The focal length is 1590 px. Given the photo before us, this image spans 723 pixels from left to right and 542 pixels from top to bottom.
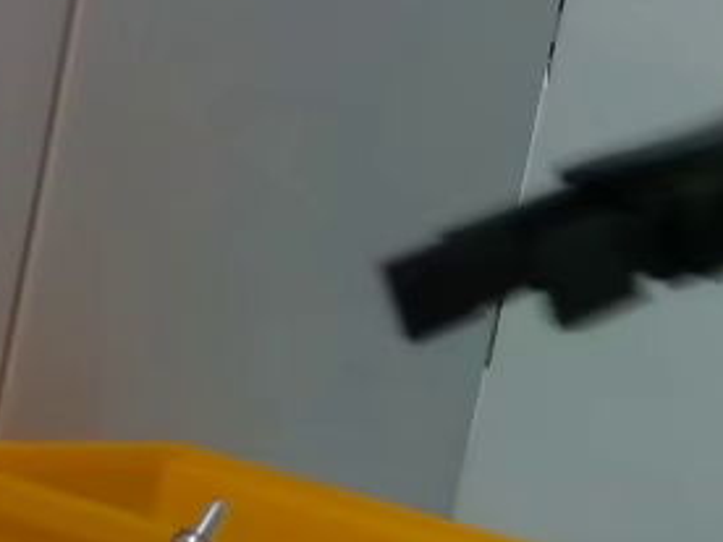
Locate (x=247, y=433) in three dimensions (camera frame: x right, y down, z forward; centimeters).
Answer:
(-5.2, 7.4, 73.1)

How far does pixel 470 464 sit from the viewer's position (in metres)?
0.94

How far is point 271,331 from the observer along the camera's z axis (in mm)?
733

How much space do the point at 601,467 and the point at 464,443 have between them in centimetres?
8.1

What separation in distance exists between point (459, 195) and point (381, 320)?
93 mm

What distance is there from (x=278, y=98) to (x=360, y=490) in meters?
0.23

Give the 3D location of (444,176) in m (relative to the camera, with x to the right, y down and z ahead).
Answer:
(0.044, -0.050, 0.846)

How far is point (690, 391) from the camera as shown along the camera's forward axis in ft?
2.94

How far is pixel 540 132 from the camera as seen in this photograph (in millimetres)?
932

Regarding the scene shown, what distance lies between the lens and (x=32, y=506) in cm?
48.0

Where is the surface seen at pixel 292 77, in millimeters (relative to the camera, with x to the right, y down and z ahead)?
(-30, -85, 710)

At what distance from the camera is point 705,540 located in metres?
0.89

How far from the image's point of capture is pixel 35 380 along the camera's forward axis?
0.60m

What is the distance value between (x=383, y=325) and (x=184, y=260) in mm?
177

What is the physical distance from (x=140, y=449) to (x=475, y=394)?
355 mm

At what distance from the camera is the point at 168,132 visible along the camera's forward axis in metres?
0.64

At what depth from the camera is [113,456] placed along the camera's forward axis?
59.6cm
